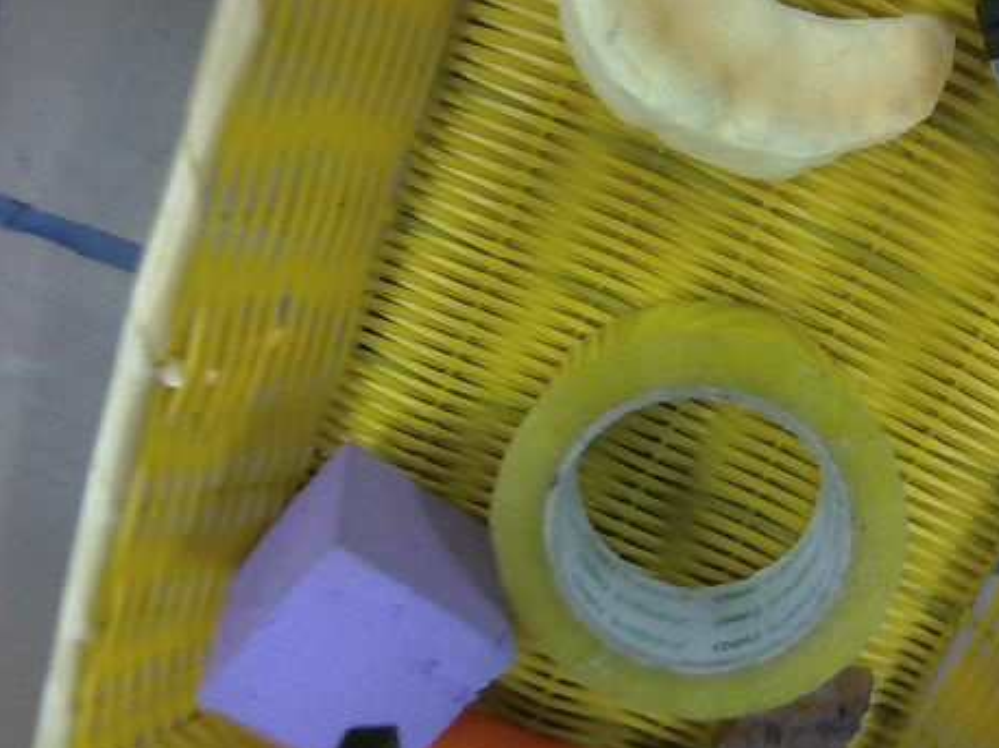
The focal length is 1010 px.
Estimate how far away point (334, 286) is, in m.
0.301
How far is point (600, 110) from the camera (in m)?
0.297
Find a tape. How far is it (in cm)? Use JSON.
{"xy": [738, 648], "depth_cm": 29.4}
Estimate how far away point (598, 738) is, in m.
0.343
